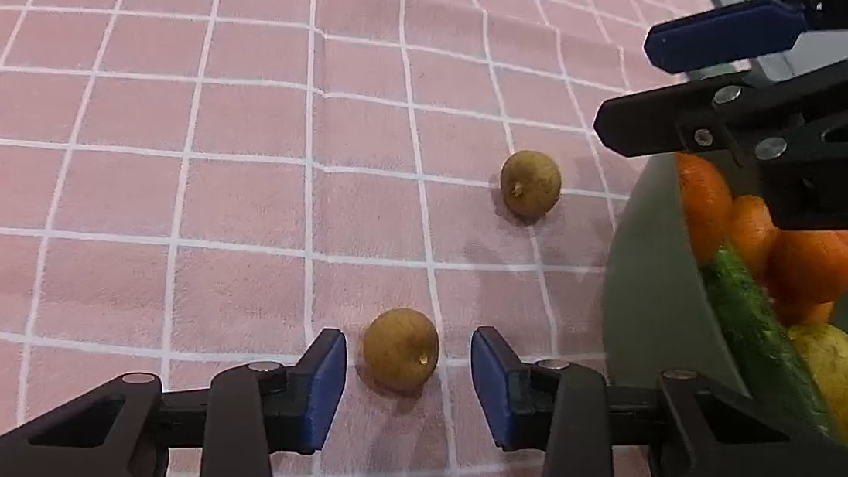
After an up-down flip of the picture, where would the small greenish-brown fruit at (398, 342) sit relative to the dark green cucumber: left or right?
left
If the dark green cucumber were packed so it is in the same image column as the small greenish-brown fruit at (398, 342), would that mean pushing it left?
yes
